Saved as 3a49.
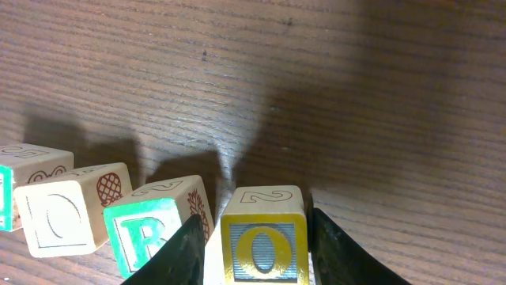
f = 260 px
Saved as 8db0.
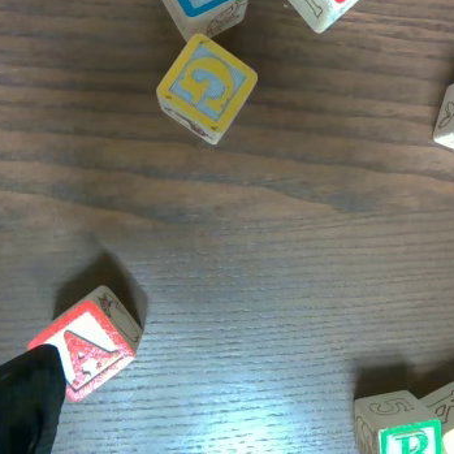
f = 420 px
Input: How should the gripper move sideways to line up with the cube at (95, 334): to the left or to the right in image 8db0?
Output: left
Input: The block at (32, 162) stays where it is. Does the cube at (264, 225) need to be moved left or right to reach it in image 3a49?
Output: left
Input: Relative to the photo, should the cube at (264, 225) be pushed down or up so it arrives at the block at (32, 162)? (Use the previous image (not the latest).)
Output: up
